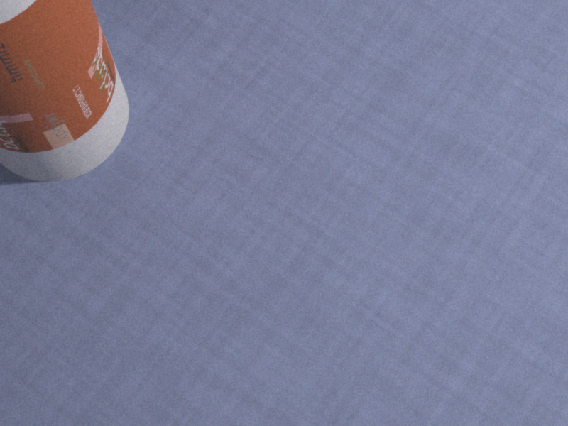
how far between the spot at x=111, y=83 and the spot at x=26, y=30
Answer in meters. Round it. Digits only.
0.10
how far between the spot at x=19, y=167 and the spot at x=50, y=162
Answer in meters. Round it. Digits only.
0.02
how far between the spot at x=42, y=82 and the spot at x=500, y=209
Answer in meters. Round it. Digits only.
0.26
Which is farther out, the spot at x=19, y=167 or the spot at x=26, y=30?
spot at x=19, y=167
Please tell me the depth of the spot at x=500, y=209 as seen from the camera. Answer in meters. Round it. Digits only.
0.49
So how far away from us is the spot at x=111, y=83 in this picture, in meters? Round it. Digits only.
0.47
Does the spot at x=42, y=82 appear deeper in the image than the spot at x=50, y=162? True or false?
False.
